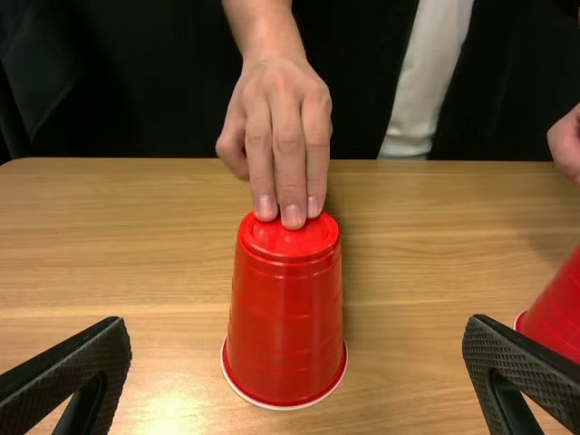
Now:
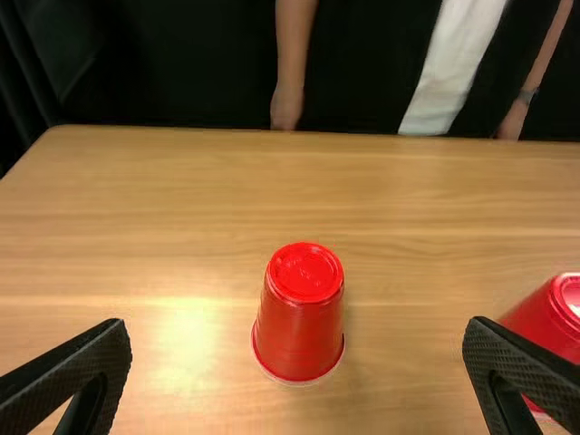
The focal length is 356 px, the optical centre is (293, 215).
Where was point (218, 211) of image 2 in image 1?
[191, 223]
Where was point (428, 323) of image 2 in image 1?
[446, 320]
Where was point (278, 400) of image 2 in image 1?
[263, 418]
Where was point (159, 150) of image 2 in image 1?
[130, 175]
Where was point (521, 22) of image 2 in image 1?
[484, 47]
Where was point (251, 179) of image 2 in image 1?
[229, 195]
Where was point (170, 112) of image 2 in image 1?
[145, 148]
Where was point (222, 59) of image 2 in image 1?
[199, 91]
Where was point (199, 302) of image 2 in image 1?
[162, 309]
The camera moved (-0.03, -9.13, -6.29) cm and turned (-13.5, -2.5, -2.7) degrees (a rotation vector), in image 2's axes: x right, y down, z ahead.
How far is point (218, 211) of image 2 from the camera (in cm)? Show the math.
Match in image 1: (191, 223)
Lens distortion: small
Corrected for the turn = (191, 223) rotated by (13.5, 2.5, 2.7) degrees = (207, 134)
Shift in y = 134 − 211 = -77 px
Pixels from centre = 134 − 215 = -81 px
Depth = (focal length × move down − pixels from centre × move ahead) ÷ shift = (356 × (-9.13) − (-81) × (-6.29)) ÷ (-77) = (-3250.28 − 509.49) ÷ (-77) = -3759.77 ÷ (-77) = 48.8 cm
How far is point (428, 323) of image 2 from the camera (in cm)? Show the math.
Match in image 1: (446, 320)
Lens distortion: small
Corrected for the turn = (446, 320) rotated by (13.5, 2.5, 2.7) degrees = (455, 242)
Shift in y = 242 − 323 = -81 px
Pixels from centre = 242 − 215 = 27 px
Depth = (focal length × move down − pixels from centre × move ahead) ÷ shift = (356 × (-9.13) − 27 × (-6.29)) ÷ (-81) = (-3250.28 − (-169.83)) ÷ (-81) = -3080.45 ÷ (-81) = 38.0 cm
